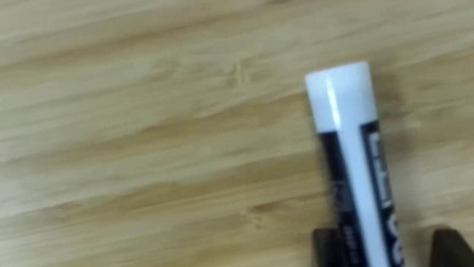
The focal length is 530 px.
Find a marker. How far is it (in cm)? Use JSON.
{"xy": [352, 146], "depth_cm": 15.1}
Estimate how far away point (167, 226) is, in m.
0.174
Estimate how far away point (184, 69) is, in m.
0.163
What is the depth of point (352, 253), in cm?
15.8
